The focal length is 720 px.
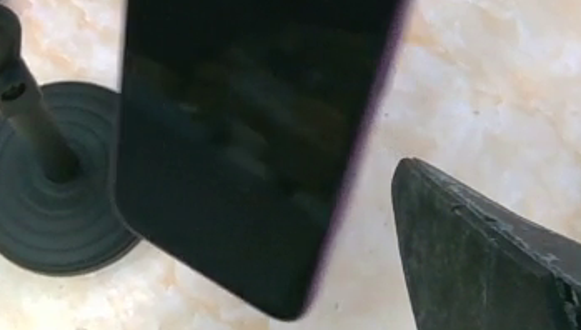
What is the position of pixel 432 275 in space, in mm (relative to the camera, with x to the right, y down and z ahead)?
(24, 19, 131)

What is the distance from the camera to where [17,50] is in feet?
0.852

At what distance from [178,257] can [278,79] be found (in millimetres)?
73

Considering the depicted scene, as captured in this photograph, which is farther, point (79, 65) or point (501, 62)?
point (501, 62)

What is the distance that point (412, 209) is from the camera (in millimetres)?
142

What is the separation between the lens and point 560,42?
471 millimetres

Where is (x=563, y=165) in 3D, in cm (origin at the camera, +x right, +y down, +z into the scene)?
(15.9, -0.1, 44.7)

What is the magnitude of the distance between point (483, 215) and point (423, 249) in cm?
2.3

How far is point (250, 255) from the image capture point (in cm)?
20.1

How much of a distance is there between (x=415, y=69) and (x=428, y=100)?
2.2 cm

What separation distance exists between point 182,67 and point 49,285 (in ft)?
0.834

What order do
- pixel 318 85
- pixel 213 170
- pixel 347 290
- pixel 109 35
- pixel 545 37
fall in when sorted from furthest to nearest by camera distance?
pixel 545 37 → pixel 109 35 → pixel 347 290 → pixel 213 170 → pixel 318 85

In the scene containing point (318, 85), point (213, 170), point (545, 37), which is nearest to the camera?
point (318, 85)

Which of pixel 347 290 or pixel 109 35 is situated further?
pixel 109 35

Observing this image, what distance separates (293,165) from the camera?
0.179 metres

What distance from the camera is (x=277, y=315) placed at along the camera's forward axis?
8.24 inches

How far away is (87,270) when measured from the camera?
39.4 cm

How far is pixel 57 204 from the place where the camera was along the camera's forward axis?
1.292ft

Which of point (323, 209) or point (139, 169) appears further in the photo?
point (139, 169)

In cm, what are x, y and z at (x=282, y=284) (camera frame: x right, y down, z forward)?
(-0.3, 3.2, 20.1)

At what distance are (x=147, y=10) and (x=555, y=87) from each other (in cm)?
34.5

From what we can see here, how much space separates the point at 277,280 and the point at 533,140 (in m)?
0.292

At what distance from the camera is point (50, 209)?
0.393m
